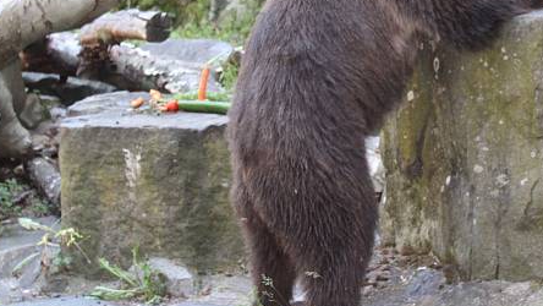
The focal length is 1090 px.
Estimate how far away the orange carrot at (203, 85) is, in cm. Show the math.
Opposite edges: (206, 65), (201, 101)
Actual size ~ 21.7 cm
Apparent size = sqrt((206 - 201)**2 + (101 - 65)**2) = 36 px
Distance = focal length * actual size / apparent size = 1090 * 21.7 / 36 = 657.0 cm
